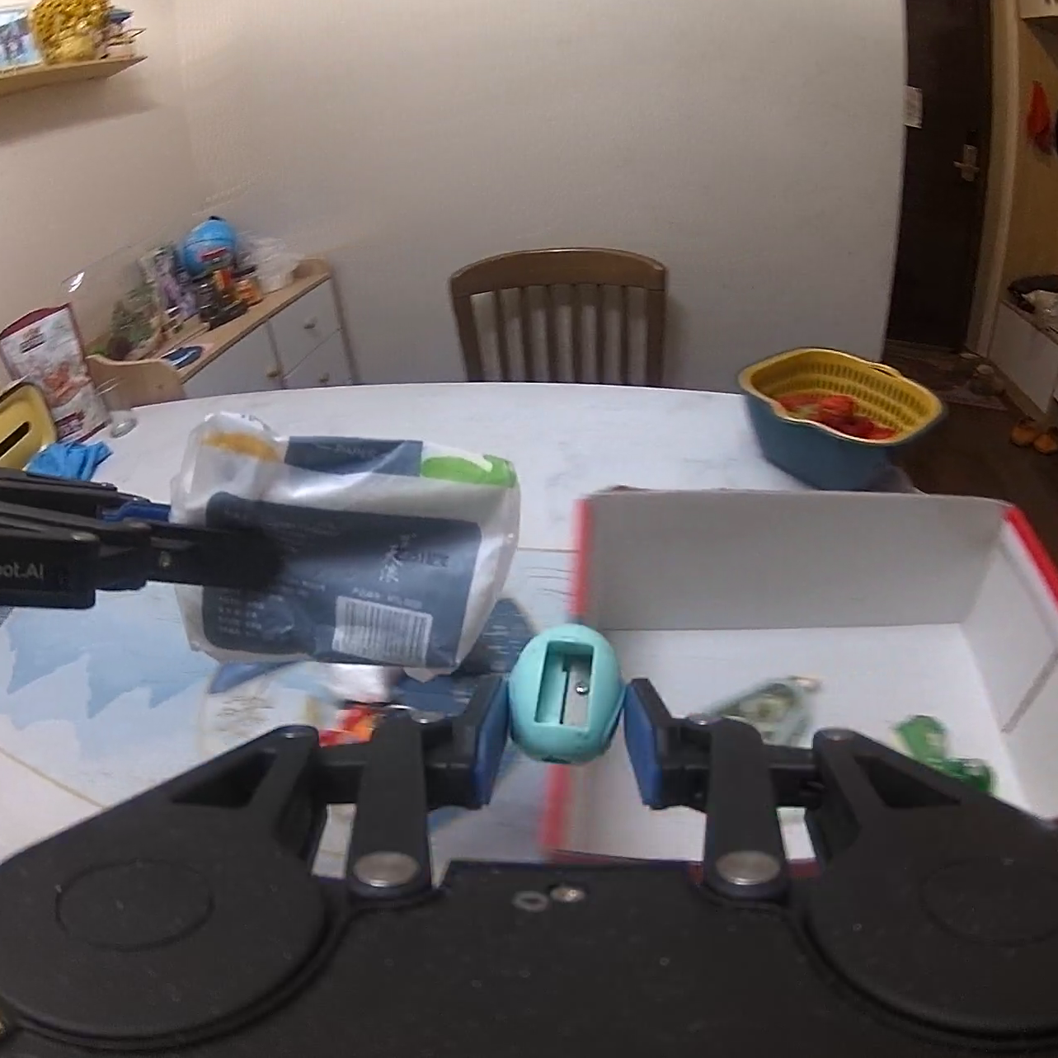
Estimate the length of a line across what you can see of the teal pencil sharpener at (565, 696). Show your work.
True span ≈ 3.1 cm
Endpoints: (565, 625), (565, 763)
Span in the image = 763 - 625 = 138 px
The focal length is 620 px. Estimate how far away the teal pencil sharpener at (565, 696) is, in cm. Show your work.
Distance = focal length * true span / span in the image = 620 * 3.1 / 138 = 13.9 cm
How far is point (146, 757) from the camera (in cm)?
33.8
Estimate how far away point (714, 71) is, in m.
0.933
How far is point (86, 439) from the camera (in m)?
0.769
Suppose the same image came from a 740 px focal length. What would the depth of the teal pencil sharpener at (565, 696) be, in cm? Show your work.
Distance = focal length * true span / span in the image = 740 * 3.1 / 138 = 16.6 cm
